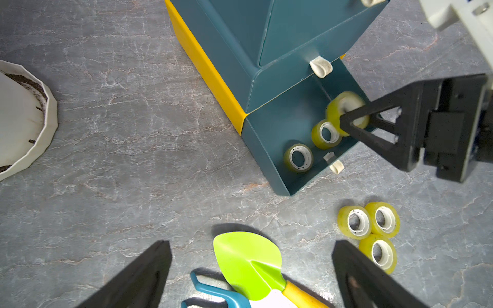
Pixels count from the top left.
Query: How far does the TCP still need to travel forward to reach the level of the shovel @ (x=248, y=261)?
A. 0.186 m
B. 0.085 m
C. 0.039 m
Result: B
